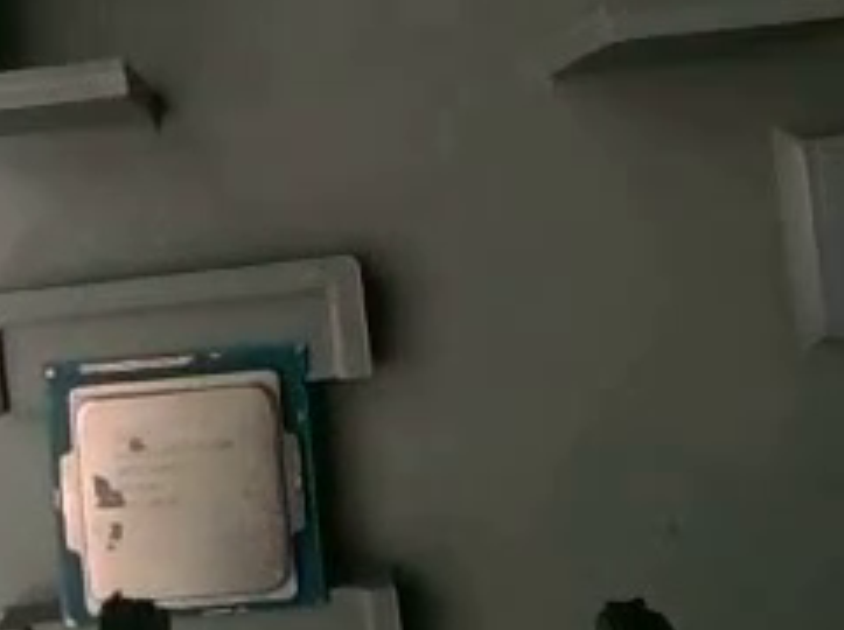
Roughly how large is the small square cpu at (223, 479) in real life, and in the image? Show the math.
True size ≈ 3.6 cm
Opposite edges: (59, 492), (314, 472)
Size in pixels = √((314 - 59)² + (492 - 472)²) = 256 px
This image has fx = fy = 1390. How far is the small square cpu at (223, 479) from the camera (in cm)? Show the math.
Depth = focal length · true size / size in pixels = 1390 · 3.6 / 256 = 19.5 cm
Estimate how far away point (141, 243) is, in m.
0.209
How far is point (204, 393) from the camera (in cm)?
19.5
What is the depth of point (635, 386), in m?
0.210
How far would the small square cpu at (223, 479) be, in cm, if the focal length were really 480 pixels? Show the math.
Depth = focal length · true size / size in pixels = 480 · 3.6 / 256 = 6.8 cm
